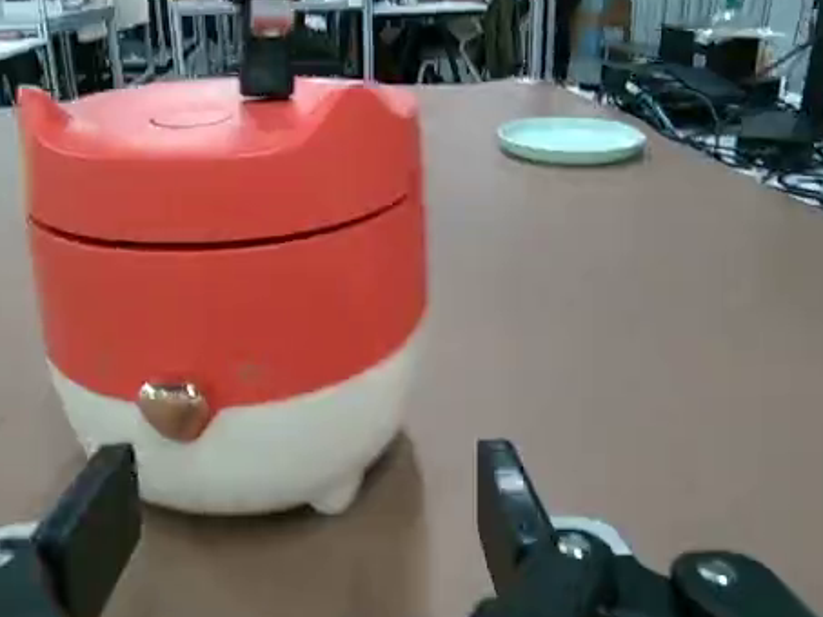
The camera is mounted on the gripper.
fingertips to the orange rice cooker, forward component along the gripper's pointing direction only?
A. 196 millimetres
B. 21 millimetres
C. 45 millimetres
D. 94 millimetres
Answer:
D
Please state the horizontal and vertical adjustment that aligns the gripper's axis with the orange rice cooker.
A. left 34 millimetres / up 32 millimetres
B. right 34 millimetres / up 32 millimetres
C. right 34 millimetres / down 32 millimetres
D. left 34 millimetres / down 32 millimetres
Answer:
A
